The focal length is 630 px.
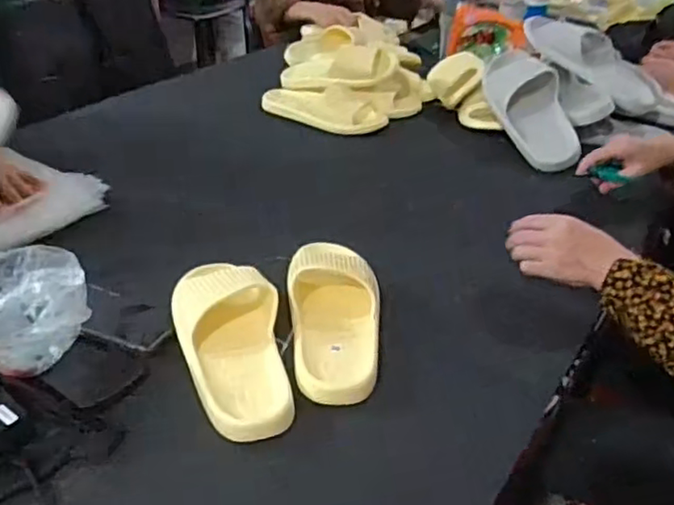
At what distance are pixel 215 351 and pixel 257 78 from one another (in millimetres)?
938

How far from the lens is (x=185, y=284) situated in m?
0.720

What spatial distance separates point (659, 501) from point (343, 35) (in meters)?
1.163

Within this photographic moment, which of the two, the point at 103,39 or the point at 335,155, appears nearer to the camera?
the point at 335,155

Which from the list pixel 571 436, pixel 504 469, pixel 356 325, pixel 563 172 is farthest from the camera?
pixel 571 436

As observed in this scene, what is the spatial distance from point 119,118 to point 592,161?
2.813 ft

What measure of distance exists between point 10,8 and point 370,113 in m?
0.948

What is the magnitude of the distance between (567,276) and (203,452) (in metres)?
0.456

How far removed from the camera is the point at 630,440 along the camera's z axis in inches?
42.00

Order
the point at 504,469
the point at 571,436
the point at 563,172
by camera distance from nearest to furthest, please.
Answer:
the point at 504,469, the point at 563,172, the point at 571,436

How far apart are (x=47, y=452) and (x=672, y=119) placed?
1.276 meters

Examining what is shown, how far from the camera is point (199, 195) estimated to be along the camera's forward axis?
3.529 ft

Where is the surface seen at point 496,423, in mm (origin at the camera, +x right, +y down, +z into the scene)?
(154, 165, 614)

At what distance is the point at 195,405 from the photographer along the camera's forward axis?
0.609 m

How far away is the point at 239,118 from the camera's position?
49.86 inches

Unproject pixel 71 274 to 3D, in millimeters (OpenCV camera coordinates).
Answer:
(-282, 24, 656)

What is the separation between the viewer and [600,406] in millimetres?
1109

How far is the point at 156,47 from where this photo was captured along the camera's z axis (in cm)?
173.6

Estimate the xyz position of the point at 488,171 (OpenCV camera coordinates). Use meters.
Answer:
(0.251, -0.135, 1.058)

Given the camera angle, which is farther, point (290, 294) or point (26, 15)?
point (26, 15)

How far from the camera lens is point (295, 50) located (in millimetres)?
1519

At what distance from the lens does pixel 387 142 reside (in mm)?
1205

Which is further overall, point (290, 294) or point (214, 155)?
point (214, 155)
